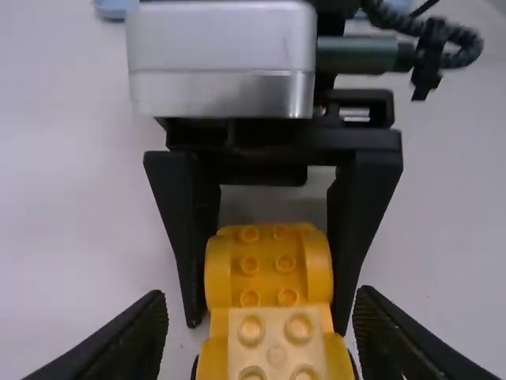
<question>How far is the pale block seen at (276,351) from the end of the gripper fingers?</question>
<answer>It measures 0.019 m.</answer>
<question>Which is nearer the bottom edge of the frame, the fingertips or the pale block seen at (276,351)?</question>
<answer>The pale block seen at (276,351) is nearer the bottom of the frame than the fingertips.</answer>
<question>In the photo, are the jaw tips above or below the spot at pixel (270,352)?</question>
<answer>In the photo, the jaw tips are above the spot at pixel (270,352).</answer>
